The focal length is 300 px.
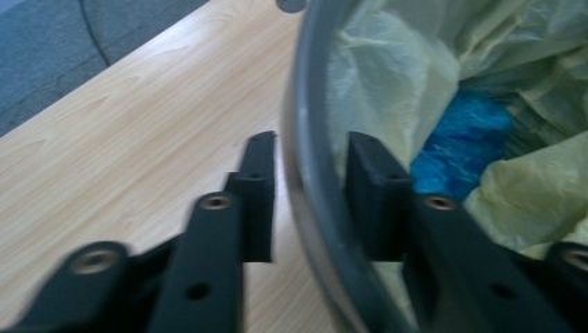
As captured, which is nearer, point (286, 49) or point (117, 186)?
point (117, 186)

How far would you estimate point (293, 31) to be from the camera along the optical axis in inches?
17.95

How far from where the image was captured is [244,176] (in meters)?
0.085

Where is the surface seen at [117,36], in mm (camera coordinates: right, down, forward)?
(-698, -513, 1180)

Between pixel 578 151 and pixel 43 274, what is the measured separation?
0.500 metres

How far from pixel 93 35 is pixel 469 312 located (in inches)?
58.77

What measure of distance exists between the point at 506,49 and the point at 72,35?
146.7 cm

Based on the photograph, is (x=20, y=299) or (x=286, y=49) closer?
(x=20, y=299)

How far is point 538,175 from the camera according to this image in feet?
0.637

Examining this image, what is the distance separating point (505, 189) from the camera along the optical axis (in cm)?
21.5

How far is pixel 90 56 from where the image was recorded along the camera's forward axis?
1146 mm

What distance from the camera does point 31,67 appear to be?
1.118m

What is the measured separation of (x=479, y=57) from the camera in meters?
0.199

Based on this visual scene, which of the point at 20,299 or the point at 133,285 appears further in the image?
the point at 20,299

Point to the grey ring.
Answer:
[305,139]

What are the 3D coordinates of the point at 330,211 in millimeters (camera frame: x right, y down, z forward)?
(11, 13, 86)

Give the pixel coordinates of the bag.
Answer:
[388,63]

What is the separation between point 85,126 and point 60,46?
106.5 cm

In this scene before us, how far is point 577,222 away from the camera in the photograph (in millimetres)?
183
